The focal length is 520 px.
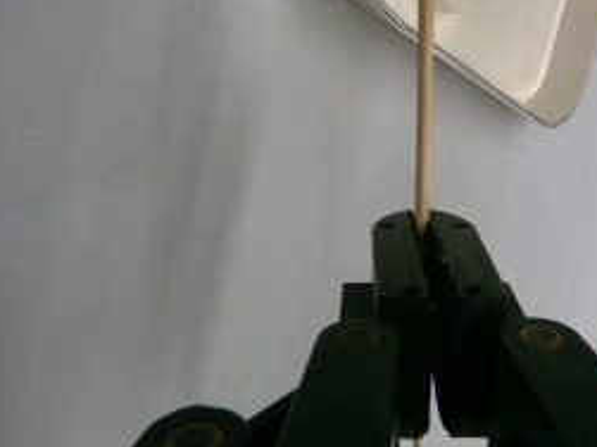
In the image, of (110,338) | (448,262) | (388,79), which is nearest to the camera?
(448,262)

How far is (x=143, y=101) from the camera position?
0.391ft

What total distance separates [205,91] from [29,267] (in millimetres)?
53

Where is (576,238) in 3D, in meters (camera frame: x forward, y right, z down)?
(0.284, 0.164, 0.009)

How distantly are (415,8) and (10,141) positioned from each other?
0.387 feet

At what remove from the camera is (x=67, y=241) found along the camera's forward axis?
0.12 m

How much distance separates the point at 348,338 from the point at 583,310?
1.007ft

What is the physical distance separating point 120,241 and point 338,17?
84 mm

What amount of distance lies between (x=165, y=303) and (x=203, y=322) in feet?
0.04

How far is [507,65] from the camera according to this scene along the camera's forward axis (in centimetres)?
19.8

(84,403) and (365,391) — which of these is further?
(84,403)

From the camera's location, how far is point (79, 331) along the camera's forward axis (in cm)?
12.2

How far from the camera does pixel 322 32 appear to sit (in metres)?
0.14

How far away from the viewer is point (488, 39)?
0.19 m

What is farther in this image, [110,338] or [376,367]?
[110,338]

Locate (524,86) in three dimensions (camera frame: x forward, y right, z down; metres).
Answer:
(0.208, 0.096, -0.058)

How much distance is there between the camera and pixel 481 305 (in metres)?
0.07

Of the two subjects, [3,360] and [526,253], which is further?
[526,253]

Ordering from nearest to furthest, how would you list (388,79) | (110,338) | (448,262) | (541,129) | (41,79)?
(448,262) → (41,79) → (110,338) → (388,79) → (541,129)

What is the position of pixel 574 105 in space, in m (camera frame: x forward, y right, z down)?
(0.206, 0.118, -0.050)

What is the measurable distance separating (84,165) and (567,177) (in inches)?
9.35

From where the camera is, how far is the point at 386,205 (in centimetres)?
17.6

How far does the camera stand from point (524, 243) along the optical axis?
24.5 centimetres
